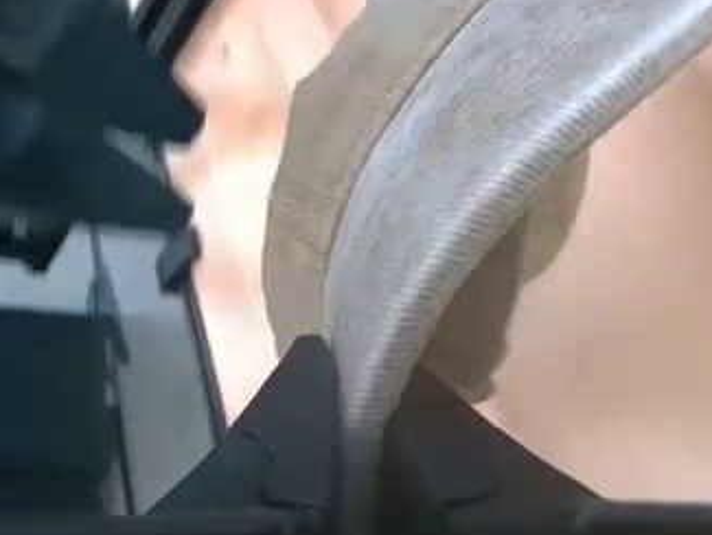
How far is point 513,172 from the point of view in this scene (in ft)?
0.258

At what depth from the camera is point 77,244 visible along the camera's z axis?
2906 millimetres

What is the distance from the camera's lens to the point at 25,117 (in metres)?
0.184

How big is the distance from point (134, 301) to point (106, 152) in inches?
93.86

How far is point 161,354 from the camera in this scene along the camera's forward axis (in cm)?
225.4

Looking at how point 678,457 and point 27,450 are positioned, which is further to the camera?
point 27,450

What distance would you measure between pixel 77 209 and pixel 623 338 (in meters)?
0.200

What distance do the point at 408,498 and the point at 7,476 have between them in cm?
229.7

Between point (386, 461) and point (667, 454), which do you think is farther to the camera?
point (667, 454)

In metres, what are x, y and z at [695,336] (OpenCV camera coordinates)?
(0.114, 0.023, 0.257)

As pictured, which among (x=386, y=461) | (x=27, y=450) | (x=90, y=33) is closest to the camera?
(x=386, y=461)

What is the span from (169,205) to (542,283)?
17.4 cm

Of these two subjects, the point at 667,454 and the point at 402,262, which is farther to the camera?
the point at 667,454

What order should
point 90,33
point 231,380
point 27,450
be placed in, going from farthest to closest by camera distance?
point 27,450
point 231,380
point 90,33

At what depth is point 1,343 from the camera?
222.8 cm

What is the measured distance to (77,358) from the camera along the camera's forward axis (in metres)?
2.390

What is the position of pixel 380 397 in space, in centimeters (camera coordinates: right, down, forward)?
(0.2, 1.5, 8.2)

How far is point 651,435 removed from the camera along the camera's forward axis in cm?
26.4

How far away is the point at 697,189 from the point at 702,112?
27mm

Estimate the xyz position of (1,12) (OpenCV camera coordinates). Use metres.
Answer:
(-0.076, -0.055, 0.143)

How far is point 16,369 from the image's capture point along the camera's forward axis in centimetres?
221.3

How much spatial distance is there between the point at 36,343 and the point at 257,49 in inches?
83.99

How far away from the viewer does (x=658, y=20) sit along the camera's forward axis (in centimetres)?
8.1
